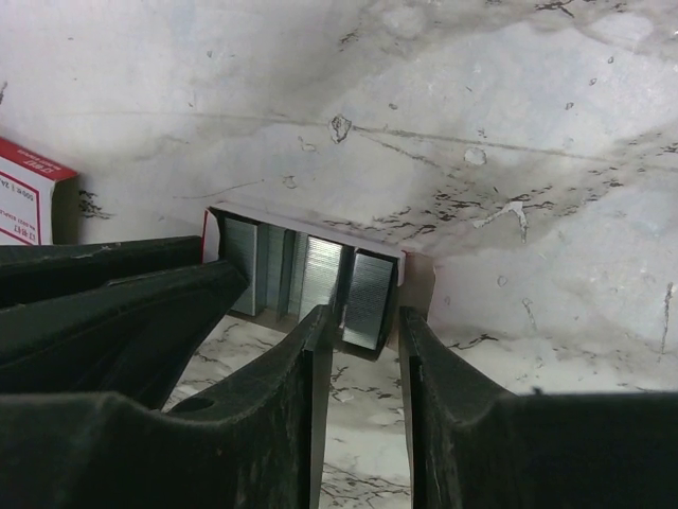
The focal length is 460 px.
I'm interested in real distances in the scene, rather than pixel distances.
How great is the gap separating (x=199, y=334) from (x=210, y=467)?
105mm

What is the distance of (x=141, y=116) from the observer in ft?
0.54

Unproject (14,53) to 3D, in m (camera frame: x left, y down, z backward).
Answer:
(0.114, -0.071, -0.173)

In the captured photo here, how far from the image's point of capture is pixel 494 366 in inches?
5.93

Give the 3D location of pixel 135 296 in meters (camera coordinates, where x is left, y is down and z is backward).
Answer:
(0.054, 0.011, -0.128)

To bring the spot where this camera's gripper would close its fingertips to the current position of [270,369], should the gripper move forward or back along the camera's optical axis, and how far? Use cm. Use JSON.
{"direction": "back", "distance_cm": 5.5}

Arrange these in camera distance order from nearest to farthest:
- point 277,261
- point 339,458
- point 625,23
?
point 625,23 → point 277,261 → point 339,458

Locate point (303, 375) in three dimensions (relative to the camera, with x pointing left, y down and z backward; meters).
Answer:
(0.007, 0.025, -0.097)

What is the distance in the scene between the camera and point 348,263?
15.2cm

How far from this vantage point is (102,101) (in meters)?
0.17

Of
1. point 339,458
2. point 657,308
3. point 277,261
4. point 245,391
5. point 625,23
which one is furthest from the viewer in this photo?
point 339,458

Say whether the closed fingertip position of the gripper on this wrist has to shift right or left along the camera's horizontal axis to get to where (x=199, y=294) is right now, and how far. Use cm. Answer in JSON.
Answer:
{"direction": "left", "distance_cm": 5.2}

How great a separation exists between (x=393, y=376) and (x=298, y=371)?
0.08 meters

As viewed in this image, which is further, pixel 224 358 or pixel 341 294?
pixel 224 358

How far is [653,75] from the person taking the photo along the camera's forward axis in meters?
0.11

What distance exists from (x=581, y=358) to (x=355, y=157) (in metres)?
0.10

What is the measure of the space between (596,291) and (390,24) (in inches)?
3.81

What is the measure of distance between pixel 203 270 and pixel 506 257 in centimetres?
9.4

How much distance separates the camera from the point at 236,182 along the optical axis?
160 millimetres

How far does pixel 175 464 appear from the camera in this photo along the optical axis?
46 mm

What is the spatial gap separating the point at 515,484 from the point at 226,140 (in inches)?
5.66

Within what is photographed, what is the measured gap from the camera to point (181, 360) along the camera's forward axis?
0.15 m

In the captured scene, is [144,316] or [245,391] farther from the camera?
[144,316]

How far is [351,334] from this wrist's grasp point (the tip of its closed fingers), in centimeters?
1.2

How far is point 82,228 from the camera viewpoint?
0.19 m

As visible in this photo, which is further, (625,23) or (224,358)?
(224,358)

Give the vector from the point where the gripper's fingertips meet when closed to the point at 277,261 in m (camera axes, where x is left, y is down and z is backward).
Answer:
(0.030, -0.017, -0.010)
